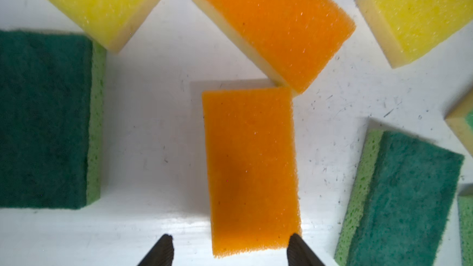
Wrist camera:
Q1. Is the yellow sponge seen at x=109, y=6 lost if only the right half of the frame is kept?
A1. yes

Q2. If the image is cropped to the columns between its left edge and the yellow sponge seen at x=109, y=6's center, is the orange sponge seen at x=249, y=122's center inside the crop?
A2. no

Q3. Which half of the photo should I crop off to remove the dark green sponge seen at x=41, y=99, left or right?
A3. left

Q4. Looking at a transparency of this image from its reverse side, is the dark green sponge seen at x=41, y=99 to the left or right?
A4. right

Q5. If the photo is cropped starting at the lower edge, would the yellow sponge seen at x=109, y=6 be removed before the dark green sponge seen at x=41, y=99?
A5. no

